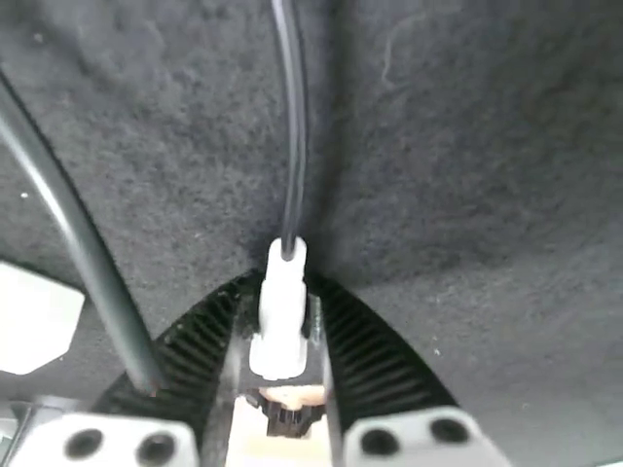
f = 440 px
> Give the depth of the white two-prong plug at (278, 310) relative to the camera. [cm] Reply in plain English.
11.2 cm from the camera.
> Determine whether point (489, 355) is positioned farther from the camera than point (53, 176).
Yes.
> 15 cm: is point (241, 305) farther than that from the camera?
No.
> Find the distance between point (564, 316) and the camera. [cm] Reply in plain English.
About 12.6 cm.
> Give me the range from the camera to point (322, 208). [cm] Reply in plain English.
Estimated at 9.8 cm.
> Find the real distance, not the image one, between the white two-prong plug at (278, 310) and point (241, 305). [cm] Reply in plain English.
Somewhere around 0.9 cm.
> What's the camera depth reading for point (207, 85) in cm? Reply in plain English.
About 7.6 cm.
